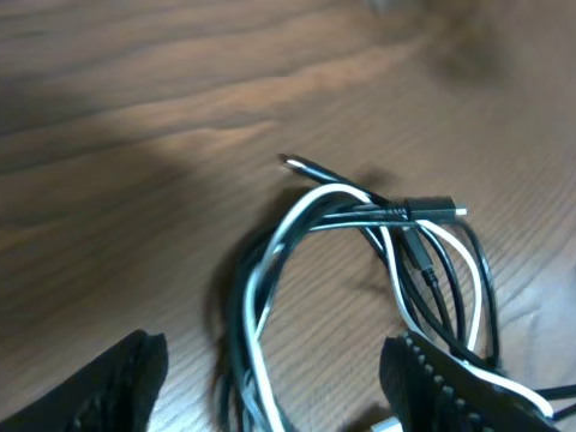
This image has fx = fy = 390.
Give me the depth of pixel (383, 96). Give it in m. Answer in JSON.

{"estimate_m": 0.226}

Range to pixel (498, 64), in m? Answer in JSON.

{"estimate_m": 0.290}

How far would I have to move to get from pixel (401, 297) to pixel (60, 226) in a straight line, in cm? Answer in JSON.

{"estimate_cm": 15.7}

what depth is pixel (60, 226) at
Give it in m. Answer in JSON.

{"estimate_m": 0.136}

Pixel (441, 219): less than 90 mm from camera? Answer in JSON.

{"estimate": false}

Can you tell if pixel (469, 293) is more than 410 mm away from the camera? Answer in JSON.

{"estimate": false}

